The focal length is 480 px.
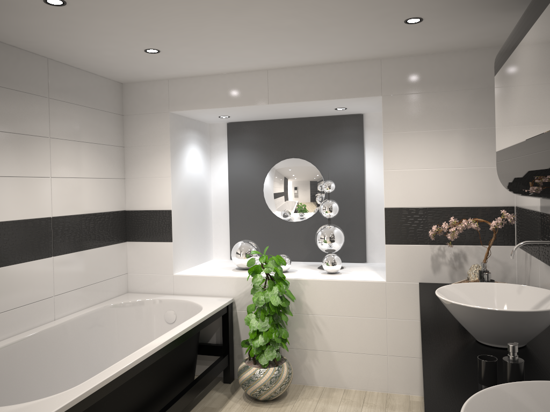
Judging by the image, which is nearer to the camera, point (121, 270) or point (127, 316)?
point (127, 316)

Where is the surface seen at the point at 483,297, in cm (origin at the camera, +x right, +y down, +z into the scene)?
(105, 54, 240)

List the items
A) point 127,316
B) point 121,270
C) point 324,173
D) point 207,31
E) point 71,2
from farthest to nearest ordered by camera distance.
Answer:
point 324,173 → point 121,270 → point 127,316 → point 207,31 → point 71,2

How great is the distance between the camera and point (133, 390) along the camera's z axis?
8.83 feet

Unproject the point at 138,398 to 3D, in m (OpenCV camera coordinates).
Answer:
(-0.79, 1.21, 2.75)

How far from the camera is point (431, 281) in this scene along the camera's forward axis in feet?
11.5

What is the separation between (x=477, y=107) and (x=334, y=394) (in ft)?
7.77

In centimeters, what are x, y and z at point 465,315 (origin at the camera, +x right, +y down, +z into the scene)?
(83, 54, 206)

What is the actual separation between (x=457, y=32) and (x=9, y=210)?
3045 mm

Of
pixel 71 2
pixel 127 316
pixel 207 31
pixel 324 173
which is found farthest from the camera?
pixel 324 173

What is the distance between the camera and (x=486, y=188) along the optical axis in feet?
11.1

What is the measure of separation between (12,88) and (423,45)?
107 inches

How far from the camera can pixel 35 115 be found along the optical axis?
10.6 ft

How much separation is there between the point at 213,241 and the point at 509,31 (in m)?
3.22

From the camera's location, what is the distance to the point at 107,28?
9.12 ft

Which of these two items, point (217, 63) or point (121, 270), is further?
point (121, 270)

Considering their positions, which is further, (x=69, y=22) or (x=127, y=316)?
(x=127, y=316)

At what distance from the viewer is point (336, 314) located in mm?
3698

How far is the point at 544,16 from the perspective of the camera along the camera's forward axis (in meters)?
1.54

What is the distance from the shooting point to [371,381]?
11.9 ft

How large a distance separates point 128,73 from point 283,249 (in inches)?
84.6

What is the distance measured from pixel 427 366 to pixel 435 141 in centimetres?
197

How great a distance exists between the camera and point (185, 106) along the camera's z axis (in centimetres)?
404
